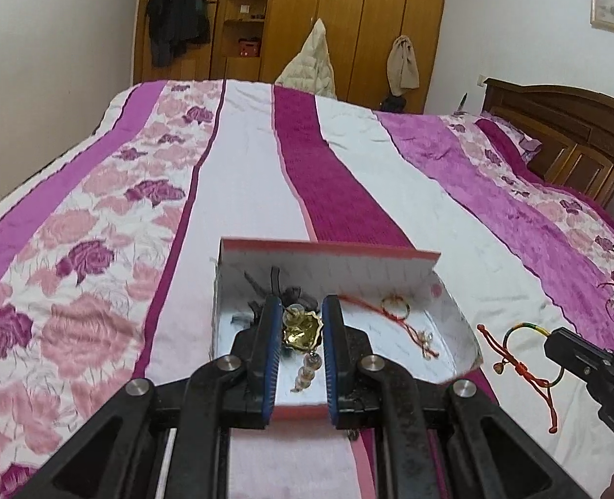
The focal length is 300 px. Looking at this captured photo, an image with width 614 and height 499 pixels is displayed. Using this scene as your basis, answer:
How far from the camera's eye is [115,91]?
6.772 feet

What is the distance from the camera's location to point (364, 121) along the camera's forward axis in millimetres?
1124

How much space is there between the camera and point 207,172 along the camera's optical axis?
0.611 m

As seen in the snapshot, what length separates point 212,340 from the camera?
0.788 feet

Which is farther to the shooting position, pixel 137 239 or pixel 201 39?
pixel 201 39

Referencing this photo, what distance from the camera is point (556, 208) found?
0.790 m

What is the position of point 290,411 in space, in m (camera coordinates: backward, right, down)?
(-0.218, -0.013, 0.132)

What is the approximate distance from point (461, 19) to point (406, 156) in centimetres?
201.4

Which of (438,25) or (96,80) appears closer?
(96,80)

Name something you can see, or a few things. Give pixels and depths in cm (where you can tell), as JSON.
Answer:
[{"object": "wooden headboard", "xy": [597, 151]}, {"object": "bead dangle", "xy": [301, 334], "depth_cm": 11.7}, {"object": "red shoebox lid", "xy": [324, 255], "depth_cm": 33.1}, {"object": "red cord bracelet", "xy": [395, 311]}]

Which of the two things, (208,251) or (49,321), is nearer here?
(49,321)

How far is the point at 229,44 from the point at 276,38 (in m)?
0.612

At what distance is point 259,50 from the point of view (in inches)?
85.40

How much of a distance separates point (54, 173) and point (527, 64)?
7.852ft

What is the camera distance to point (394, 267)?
361 mm

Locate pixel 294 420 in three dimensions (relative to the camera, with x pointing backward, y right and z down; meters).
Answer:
(-0.237, -0.011, 0.154)

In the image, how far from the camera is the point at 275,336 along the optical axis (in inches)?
3.58

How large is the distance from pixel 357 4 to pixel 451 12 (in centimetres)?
89.8
